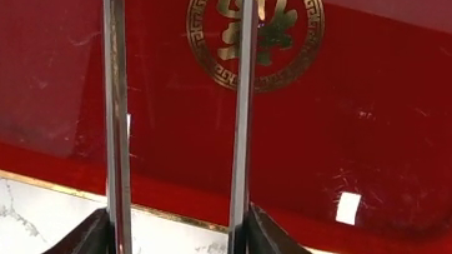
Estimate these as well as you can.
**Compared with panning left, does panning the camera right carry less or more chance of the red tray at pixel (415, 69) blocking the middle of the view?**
more

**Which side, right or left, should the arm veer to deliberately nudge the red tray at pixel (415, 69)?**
right

